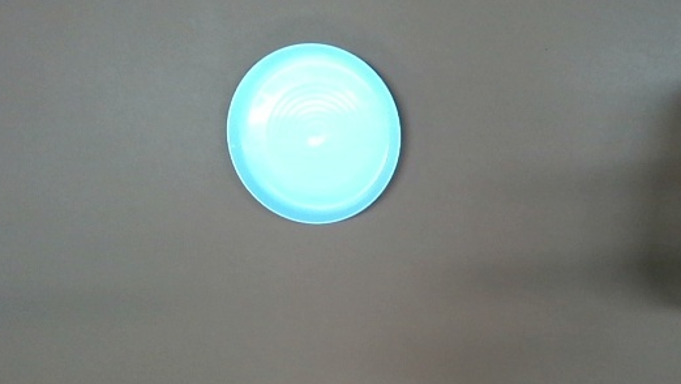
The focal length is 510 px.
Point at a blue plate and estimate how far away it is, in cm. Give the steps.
Position in the image: (312, 119)
Edges: (313, 43), (313, 222)
Size in the image = 222 - 43 = 179 px
Physical size: about 18.7 cm
Depth = focal length * physical size / size in the image = 510 * 18.7 / 179 = 53.3 cm
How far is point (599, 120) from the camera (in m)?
0.539
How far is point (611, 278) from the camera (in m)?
0.581
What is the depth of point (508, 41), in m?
0.523
